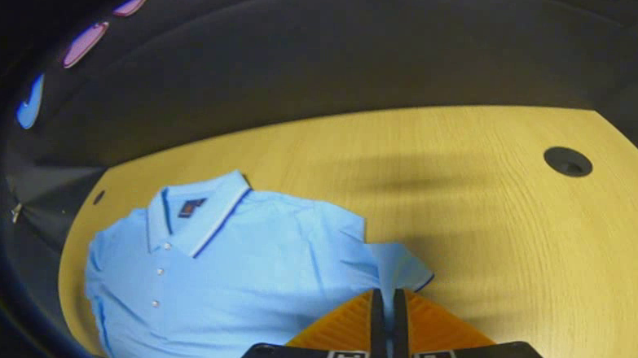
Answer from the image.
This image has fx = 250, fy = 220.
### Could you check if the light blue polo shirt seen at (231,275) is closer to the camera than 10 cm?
Nope.

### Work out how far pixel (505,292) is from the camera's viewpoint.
11.2 cm.

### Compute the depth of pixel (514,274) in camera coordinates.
11.9 cm.

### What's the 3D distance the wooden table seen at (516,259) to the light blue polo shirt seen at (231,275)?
23.3 cm.

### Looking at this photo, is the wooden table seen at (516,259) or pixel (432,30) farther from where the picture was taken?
Pixel (432,30).

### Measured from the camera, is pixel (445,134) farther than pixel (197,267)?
Yep.

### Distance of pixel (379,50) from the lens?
24.7 cm.

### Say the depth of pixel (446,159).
22.1 cm.

